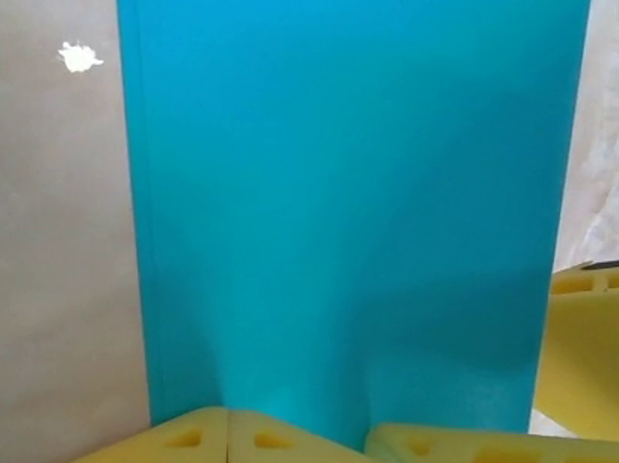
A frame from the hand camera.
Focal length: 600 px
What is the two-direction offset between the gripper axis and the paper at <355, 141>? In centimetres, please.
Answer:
right 2.0, up 4.1
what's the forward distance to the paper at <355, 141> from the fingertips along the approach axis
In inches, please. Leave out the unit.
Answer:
1.0
